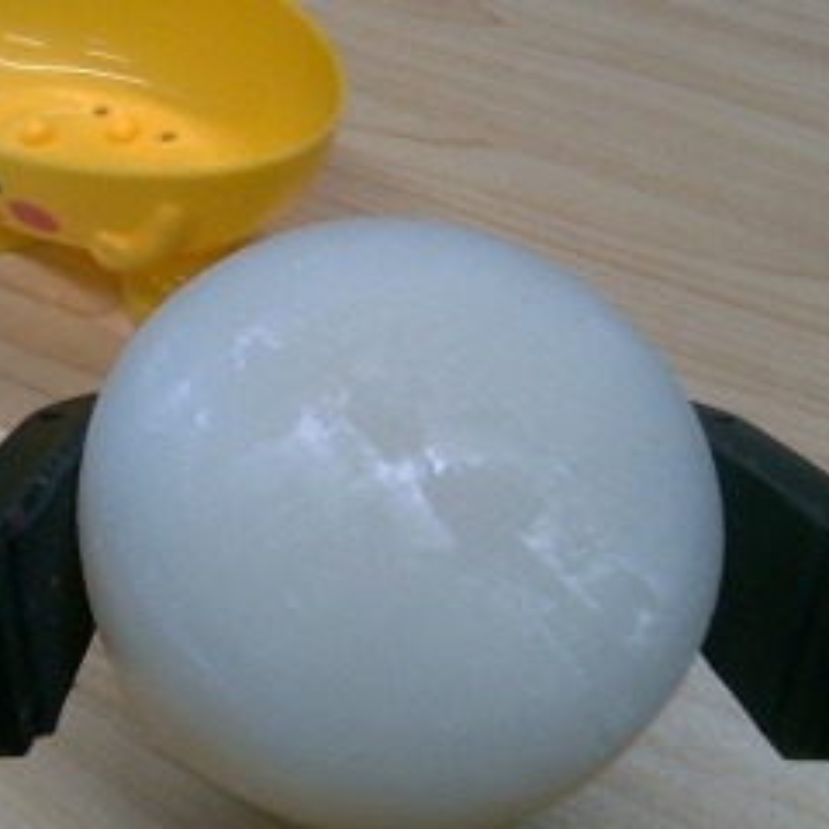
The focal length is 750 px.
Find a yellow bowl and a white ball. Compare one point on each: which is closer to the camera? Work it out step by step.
Yellow bowl: pixel (112, 129), depth ≈ 18.5 cm
White ball: pixel (402, 502), depth ≈ 6.6 cm
Depths: 6.6 < 18.5
Closer: white ball
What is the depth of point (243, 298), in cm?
7.6
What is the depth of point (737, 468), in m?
0.079
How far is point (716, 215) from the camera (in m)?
0.203
